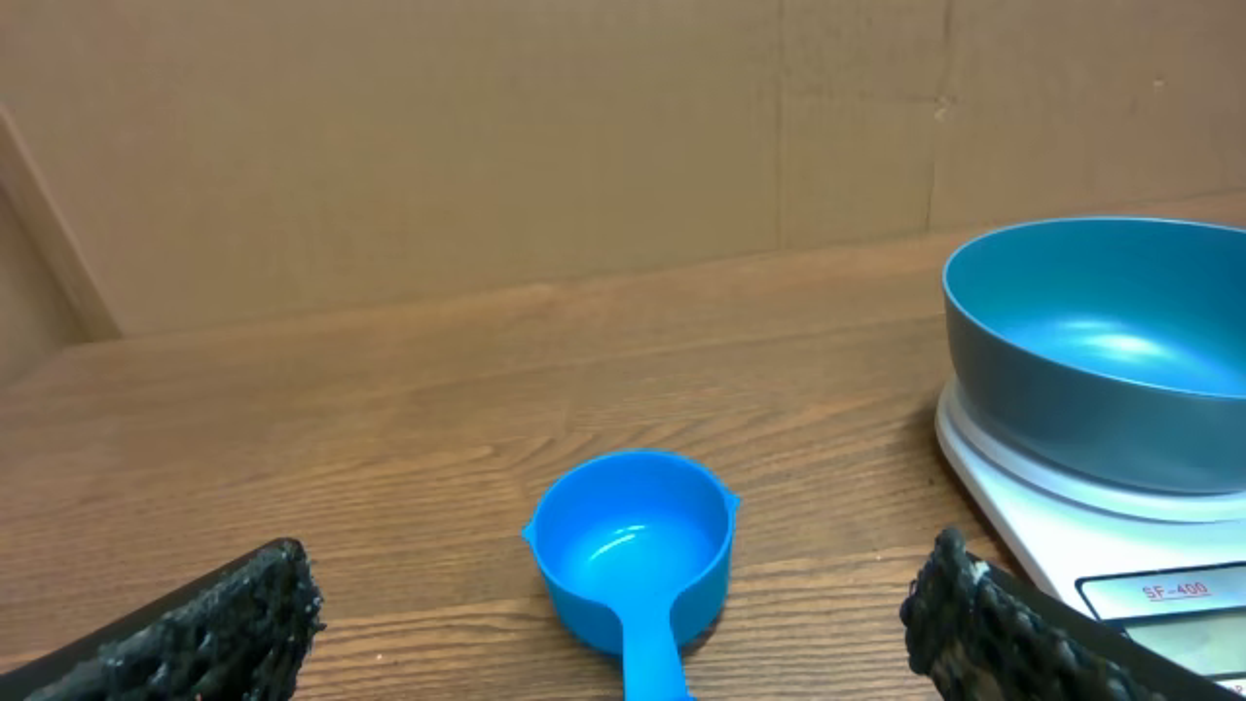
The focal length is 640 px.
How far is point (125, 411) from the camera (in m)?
0.503
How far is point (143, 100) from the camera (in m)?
0.525
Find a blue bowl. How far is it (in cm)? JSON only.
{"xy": [1097, 302], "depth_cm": 34.8}
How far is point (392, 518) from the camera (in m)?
0.357
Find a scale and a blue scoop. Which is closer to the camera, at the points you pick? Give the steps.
Scale: pixel (1136, 553), depth: about 25.4 cm
Blue scoop: pixel (629, 532), depth: about 31.3 cm
Comparison: 25.4 < 31.3
Closer to the camera: scale
